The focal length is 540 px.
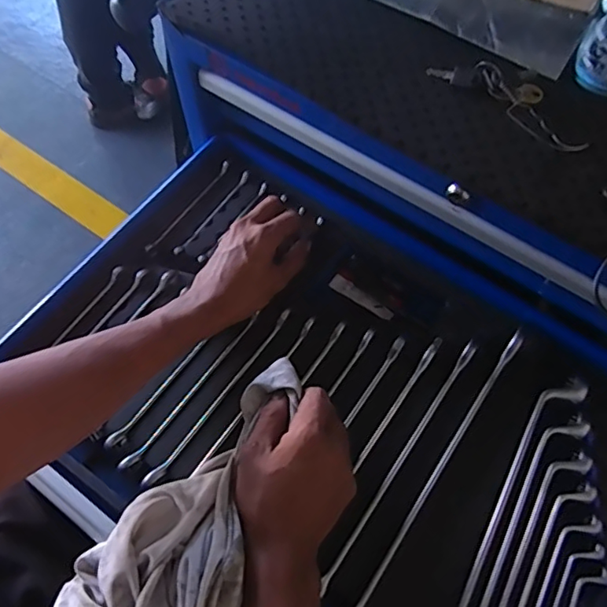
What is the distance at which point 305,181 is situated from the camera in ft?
2.109

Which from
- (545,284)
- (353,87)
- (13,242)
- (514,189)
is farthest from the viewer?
(13,242)

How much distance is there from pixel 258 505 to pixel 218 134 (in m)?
0.432

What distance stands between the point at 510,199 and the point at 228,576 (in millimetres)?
359

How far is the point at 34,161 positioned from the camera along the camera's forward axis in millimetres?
1649

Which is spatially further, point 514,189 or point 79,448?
point 79,448

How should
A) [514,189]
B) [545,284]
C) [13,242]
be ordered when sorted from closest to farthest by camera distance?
1. [514,189]
2. [545,284]
3. [13,242]

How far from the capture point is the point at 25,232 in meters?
1.513

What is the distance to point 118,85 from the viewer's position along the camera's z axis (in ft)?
5.299

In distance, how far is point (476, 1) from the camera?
0.506 m

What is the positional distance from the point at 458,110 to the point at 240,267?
0.786ft

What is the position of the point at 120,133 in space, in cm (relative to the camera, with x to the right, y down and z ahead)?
(-58.0, -54.0, 169.7)

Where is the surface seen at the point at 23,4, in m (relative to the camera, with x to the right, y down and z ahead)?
(-1.057, -1.128, 2.018)

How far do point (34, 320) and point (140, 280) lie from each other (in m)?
0.110

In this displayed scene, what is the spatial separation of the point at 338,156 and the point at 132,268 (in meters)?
0.247

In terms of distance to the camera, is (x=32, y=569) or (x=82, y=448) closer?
(x=32, y=569)

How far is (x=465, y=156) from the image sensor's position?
0.453 metres

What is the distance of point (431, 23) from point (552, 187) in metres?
0.206

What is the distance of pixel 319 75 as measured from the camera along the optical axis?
1.592 feet

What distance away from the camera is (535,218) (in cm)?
43.2

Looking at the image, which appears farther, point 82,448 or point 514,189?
point 82,448

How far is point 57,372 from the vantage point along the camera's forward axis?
0.375 meters

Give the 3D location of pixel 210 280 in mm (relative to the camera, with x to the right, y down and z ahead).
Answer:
(-88, -22, 508)
